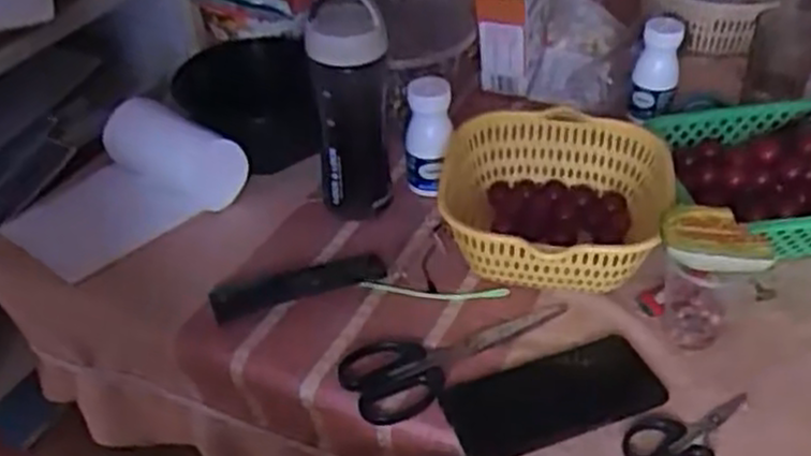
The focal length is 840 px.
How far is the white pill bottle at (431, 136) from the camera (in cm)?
80.9
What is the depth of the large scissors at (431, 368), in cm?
68.3
